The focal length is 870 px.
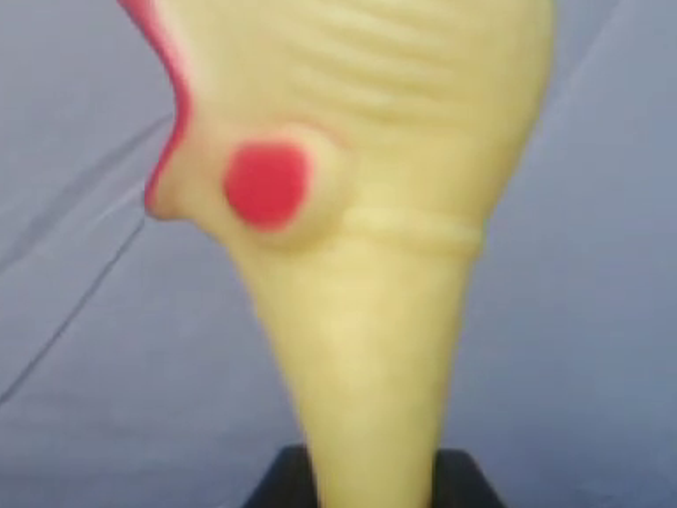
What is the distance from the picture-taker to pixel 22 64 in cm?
29.6

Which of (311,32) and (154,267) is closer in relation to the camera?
(311,32)

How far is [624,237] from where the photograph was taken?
439 millimetres

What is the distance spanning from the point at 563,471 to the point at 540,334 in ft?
0.510

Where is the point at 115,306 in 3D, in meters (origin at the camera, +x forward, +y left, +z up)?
(0.374, 0.095, -0.022)

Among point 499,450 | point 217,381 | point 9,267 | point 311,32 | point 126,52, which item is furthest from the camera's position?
point 499,450

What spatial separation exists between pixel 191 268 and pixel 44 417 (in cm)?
10.5

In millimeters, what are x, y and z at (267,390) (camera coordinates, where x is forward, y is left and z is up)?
(437, 36, -69)

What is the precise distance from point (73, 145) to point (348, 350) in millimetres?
248

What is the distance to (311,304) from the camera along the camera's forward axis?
0.320 feet

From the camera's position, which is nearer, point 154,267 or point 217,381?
point 154,267

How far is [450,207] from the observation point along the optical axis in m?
0.097

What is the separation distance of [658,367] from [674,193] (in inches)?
5.67

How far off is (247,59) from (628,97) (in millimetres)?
320

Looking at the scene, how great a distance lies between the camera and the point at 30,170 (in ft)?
1.056

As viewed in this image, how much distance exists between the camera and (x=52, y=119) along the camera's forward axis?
1.021 feet

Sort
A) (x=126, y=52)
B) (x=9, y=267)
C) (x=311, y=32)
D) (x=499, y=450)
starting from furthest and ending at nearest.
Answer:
(x=499, y=450), (x=9, y=267), (x=126, y=52), (x=311, y=32)

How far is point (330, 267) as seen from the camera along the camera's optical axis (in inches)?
3.79

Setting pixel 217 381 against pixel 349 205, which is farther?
pixel 217 381

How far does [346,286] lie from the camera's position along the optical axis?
0.096 meters

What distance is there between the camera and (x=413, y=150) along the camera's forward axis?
0.095 metres

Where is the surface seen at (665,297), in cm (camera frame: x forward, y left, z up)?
(48.1, -18.3, -2.4)
